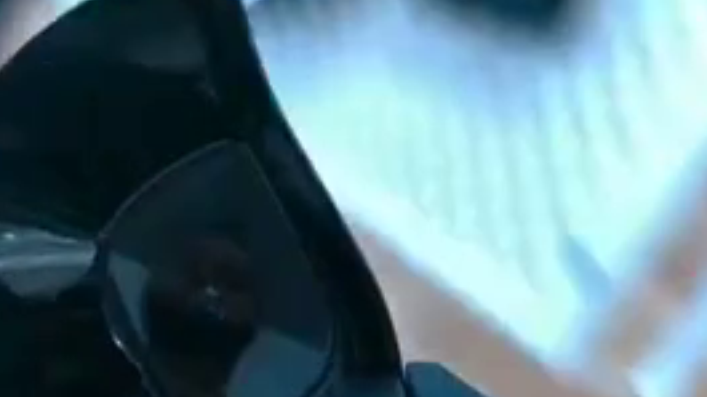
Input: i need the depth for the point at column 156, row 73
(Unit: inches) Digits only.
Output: 4.6
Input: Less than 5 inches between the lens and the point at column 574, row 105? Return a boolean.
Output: false
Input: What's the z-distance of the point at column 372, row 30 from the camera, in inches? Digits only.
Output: 12.6
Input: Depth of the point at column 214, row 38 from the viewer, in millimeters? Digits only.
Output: 114
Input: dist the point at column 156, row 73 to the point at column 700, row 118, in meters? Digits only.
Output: 0.182
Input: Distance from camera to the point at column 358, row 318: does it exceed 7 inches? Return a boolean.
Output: false
